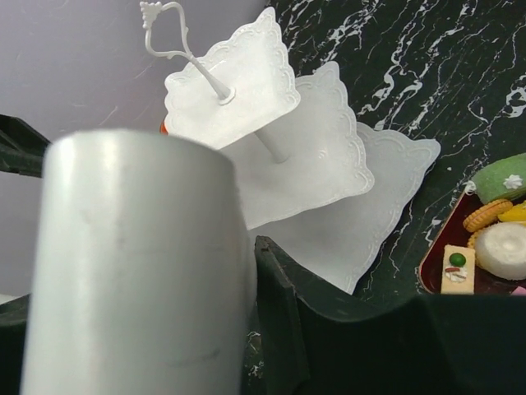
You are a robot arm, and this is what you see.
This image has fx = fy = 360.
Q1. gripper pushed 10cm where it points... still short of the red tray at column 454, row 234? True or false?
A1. True.

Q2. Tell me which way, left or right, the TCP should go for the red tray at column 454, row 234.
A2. right

